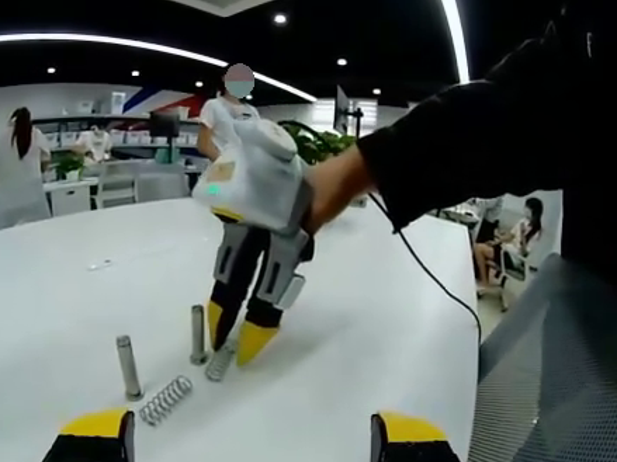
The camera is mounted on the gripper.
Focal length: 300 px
3D distance between point (114, 242) and point (141, 87): 6.0 m
point (141, 87) camera depth: 4.9 m
point (145, 41) z distance from camera: 2.9 m
measured distance point (169, 38) to point (384, 322): 4.9 m
camera depth of point (169, 38): 3.5 m
